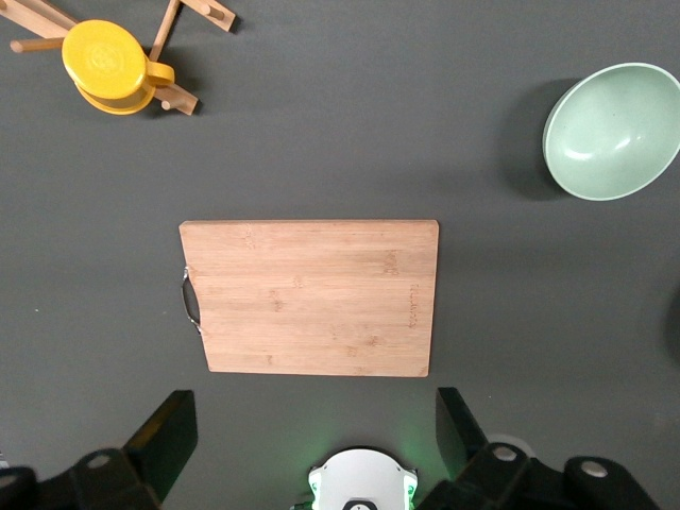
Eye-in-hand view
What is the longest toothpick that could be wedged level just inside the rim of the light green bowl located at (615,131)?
About 12.8 cm.

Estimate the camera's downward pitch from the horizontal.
About 66°.

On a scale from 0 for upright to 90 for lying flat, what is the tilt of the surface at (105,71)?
About 64°.

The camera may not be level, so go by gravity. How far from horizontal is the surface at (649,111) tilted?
About 47°.

